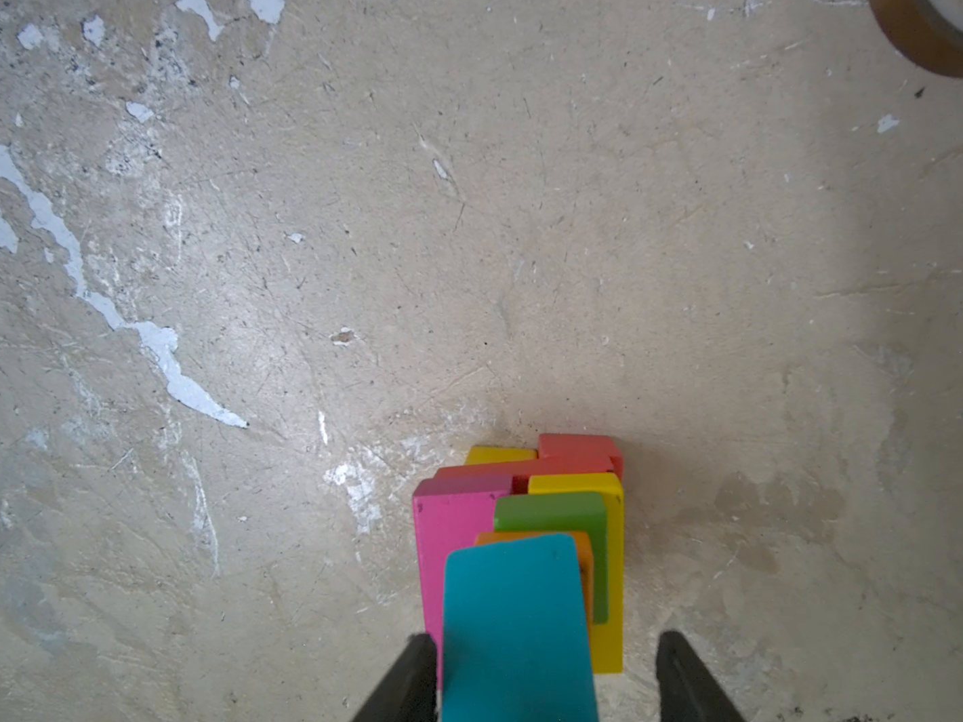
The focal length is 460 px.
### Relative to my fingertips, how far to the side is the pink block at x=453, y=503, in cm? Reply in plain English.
To be in line with the pink block at x=453, y=503, the fingertips should slide 2.5 cm left.

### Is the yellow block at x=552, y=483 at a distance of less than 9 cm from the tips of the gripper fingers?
Yep

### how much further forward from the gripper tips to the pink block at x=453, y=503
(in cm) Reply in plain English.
Depth-wise, along the approach, the pink block at x=453, y=503 lies in front of the fingers by 4.5 cm.

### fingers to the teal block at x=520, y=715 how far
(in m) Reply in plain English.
The distance separating the teal block at x=520, y=715 from the fingertips is 0.012 m.

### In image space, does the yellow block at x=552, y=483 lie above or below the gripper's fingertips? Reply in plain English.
In the photo, the yellow block at x=552, y=483 is above the gripper's fingertips.

